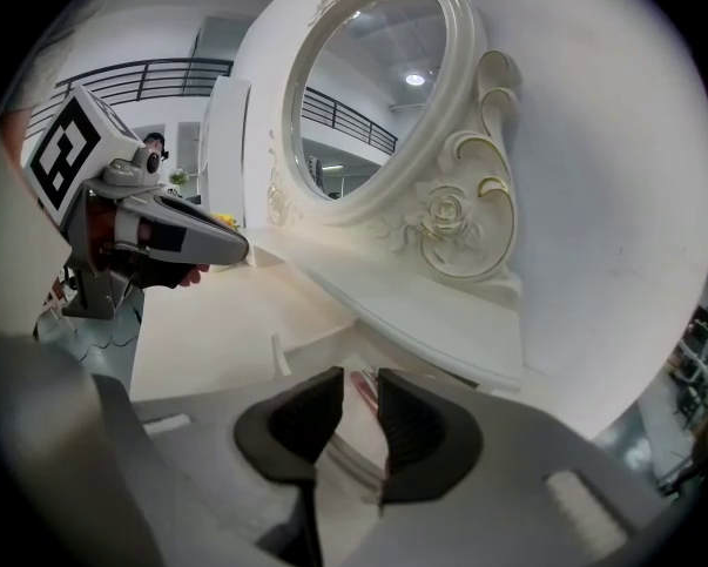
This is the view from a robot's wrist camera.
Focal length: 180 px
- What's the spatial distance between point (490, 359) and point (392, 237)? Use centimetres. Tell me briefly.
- Approximately 21.2 centimetres.
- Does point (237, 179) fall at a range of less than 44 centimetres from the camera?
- no
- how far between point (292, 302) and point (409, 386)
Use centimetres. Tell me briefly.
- It comes to 29.6 centimetres.
